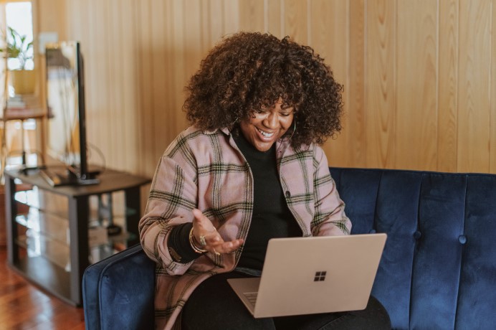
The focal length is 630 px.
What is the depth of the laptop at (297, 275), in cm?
146.2
